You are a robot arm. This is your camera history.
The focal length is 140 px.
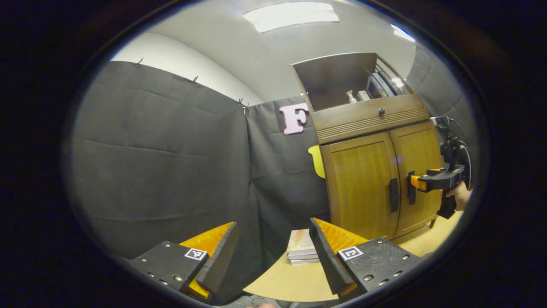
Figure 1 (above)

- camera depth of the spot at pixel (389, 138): 297 mm
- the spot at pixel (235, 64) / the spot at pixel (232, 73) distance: 165 mm
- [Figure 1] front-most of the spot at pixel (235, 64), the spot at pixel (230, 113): the spot at pixel (230, 113)
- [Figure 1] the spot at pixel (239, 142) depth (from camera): 900 mm
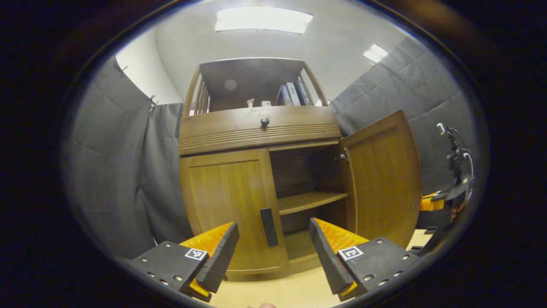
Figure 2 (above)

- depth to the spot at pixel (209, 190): 221 mm
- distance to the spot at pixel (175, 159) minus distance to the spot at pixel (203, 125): 302 mm
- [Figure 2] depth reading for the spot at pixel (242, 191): 240 mm
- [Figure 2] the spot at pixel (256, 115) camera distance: 281 mm
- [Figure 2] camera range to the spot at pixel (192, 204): 205 mm
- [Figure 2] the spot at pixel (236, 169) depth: 244 mm
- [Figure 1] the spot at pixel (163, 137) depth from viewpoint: 475 mm
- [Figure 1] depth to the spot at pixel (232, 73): 1360 mm
